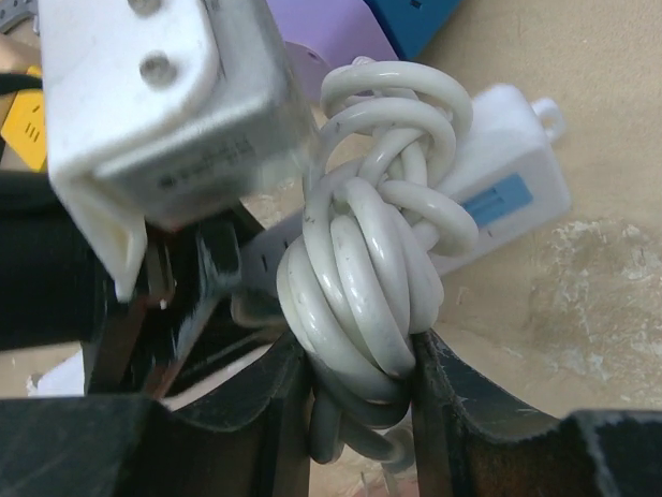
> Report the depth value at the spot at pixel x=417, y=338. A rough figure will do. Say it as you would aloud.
thirteen centimetres
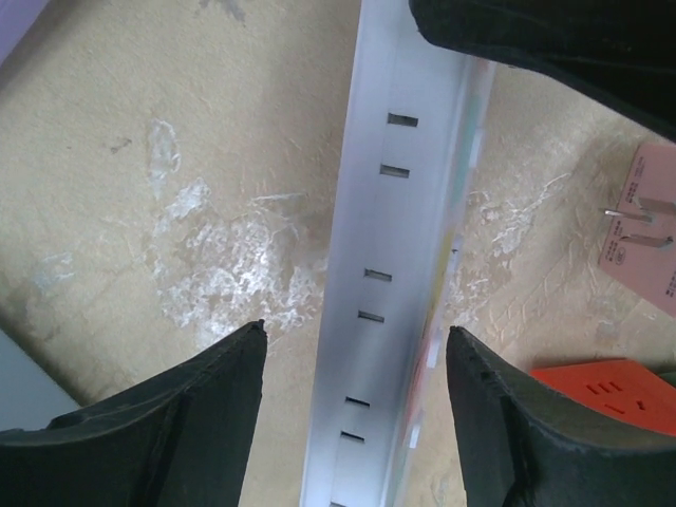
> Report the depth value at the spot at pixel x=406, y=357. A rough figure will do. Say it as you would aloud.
twelve centimetres
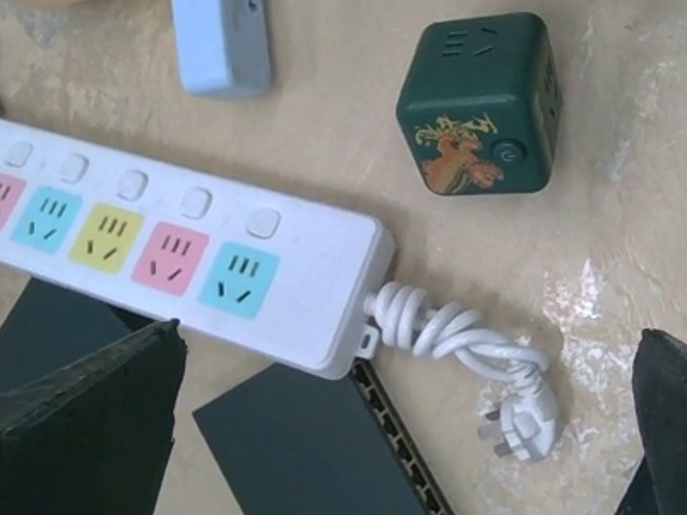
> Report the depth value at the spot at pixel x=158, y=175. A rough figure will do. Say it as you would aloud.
forty-one centimetres
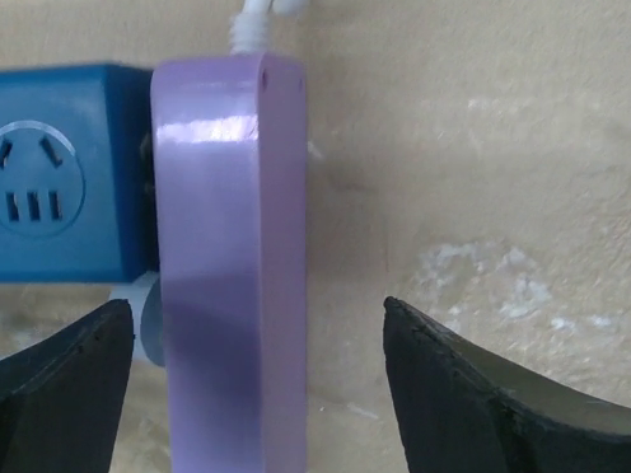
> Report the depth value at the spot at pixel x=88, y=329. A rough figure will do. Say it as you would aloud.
eleven centimetres
